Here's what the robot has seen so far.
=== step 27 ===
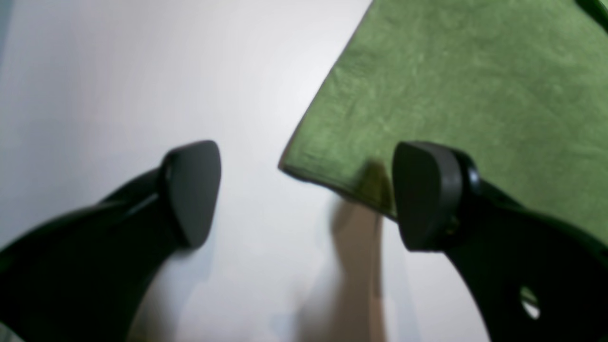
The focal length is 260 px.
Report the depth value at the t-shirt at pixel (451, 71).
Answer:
15.1 cm
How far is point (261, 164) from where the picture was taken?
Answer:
13.3 cm
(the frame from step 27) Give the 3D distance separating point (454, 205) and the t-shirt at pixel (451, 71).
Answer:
11.8 cm
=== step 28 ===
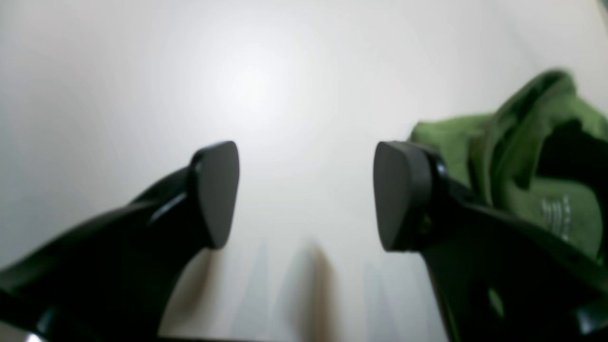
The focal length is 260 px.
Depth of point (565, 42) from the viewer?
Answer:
31.1 cm
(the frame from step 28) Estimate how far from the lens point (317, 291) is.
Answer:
16.7 cm
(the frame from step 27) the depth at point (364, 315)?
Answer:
13.2 cm
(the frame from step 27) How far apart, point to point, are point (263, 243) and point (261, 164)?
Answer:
4.0 cm
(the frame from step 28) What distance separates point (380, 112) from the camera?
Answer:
21.0 cm
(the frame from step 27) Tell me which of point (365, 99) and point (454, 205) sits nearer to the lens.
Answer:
Point (454, 205)
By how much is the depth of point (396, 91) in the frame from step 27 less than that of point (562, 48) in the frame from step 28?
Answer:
16.2 cm
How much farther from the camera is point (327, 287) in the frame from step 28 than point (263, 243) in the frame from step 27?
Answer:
3.9 cm
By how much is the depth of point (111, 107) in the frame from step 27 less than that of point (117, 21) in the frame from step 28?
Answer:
4.1 cm
